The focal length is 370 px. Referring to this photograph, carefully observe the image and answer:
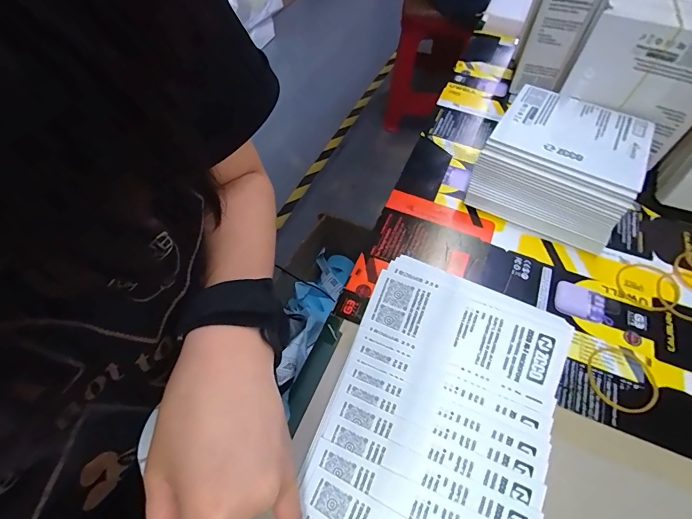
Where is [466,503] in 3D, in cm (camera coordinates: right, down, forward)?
(6.3, 12.9, 19.7)

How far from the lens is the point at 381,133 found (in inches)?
64.30

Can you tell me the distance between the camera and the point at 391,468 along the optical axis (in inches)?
8.10

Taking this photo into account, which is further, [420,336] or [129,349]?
[420,336]

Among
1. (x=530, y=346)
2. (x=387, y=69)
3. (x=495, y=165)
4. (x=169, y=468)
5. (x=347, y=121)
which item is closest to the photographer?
(x=169, y=468)

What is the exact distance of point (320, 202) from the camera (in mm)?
1544

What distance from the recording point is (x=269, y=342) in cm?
20.8

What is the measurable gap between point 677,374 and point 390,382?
0.694 feet

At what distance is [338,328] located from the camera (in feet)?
0.93

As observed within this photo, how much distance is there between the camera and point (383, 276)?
25.3cm

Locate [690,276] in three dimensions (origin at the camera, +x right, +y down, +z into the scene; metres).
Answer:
(0.286, 0.014, 0.310)

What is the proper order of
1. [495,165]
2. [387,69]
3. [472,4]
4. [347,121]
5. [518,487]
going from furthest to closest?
[387,69] → [347,121] → [472,4] → [495,165] → [518,487]

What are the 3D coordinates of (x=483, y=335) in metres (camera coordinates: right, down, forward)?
(0.086, 0.047, 0.232)

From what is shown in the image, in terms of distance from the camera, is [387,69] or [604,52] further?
[387,69]

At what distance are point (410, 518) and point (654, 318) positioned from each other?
0.798ft

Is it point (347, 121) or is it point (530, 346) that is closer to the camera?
point (530, 346)

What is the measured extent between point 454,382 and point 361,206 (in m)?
1.27

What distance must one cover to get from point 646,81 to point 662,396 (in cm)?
27.4

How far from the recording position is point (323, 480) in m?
0.21

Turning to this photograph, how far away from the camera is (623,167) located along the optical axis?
0.30 meters

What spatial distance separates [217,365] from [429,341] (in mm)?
127

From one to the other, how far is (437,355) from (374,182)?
4.272 feet

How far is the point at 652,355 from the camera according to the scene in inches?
10.68
